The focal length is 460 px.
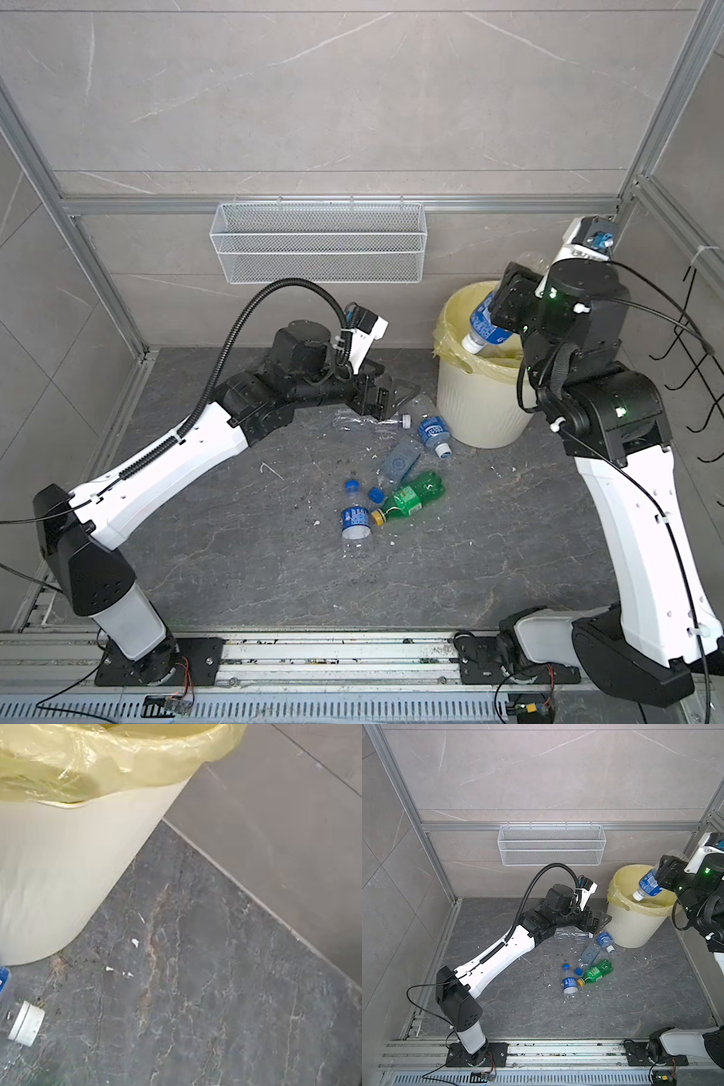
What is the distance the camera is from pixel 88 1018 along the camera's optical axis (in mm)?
471

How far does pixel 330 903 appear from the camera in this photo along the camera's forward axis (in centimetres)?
68.3

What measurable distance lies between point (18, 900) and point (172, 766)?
0.548 feet

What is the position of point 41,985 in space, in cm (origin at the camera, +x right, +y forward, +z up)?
(-14.1, 46.3, -7.2)

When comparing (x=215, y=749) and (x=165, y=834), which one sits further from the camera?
(x=165, y=834)

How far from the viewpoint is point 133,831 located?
1.080ft

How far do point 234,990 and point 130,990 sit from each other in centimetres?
13.2

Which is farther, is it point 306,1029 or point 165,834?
point 165,834

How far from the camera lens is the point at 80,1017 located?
0.467m

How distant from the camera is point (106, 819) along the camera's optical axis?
0.292 metres

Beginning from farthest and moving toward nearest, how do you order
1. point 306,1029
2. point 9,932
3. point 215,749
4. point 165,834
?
point 165,834 > point 306,1029 > point 9,932 > point 215,749

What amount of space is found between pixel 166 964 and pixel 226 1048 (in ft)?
0.340

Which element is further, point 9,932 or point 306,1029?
point 306,1029

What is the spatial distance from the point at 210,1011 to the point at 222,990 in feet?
0.112

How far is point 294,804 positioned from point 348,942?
0.700ft

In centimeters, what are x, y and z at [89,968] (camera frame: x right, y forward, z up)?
(-10.0, 49.6, -6.1)

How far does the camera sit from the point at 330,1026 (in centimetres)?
61.2

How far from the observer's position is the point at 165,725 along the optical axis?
0.881 feet

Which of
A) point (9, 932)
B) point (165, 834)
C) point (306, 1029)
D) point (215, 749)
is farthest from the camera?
point (165, 834)

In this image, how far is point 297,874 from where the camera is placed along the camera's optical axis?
2.230 feet

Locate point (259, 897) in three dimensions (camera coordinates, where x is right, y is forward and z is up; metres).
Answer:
(0.117, 0.735, 0.015)

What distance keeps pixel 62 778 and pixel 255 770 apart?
44.1 cm

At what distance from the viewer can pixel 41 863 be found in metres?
0.313
